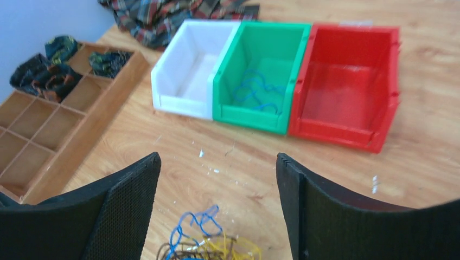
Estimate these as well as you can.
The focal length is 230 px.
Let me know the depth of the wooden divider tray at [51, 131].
456 mm
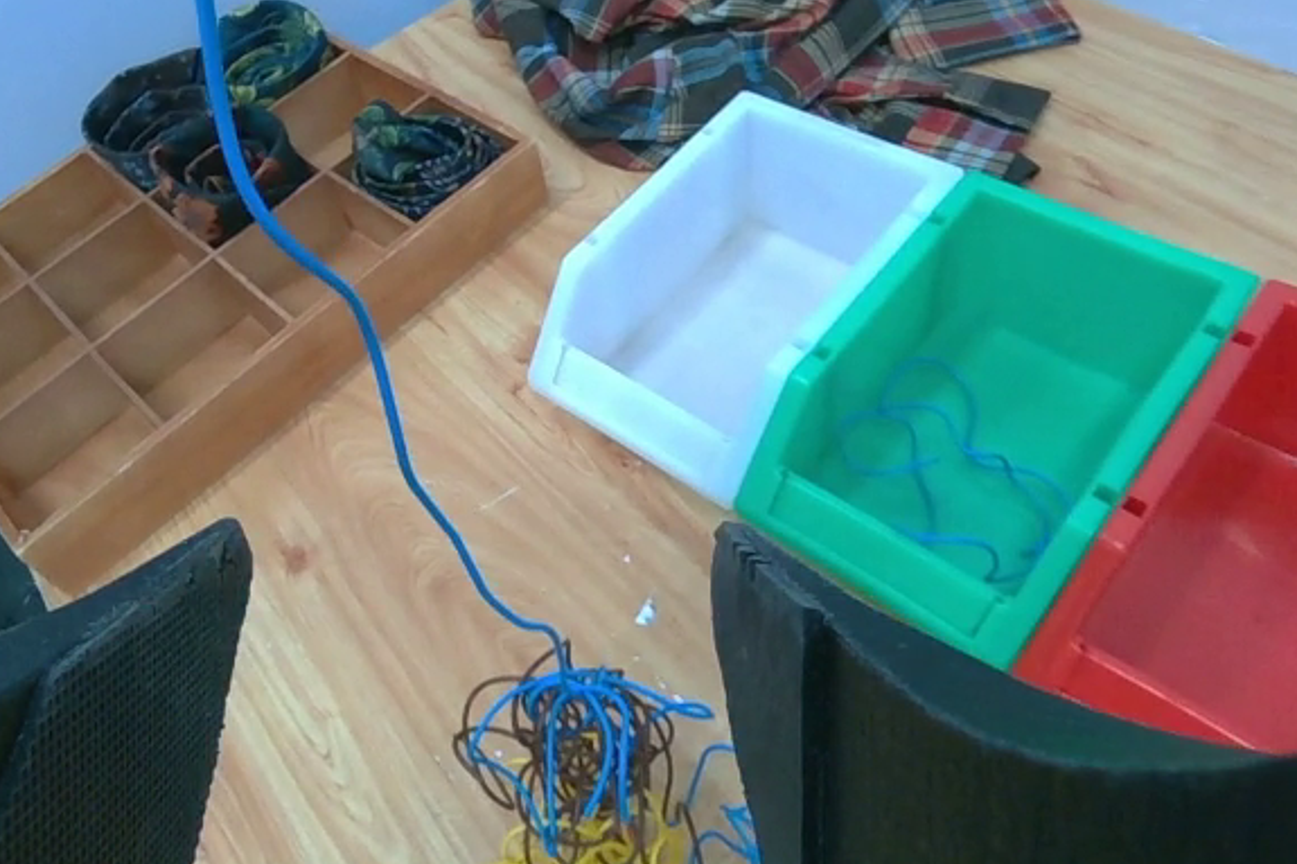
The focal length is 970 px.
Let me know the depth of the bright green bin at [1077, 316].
430 mm
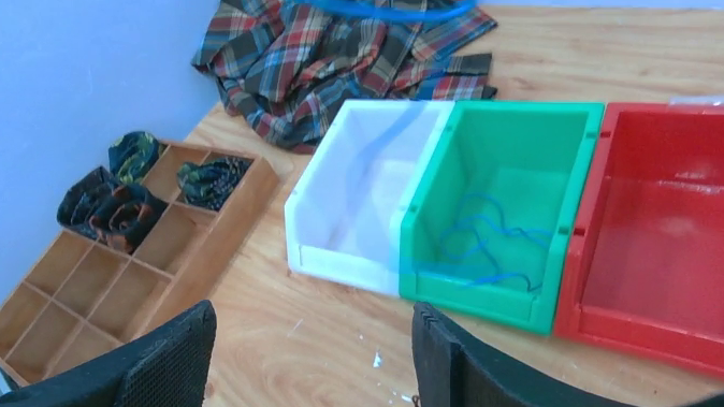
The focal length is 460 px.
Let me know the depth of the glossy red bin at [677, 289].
336 mm
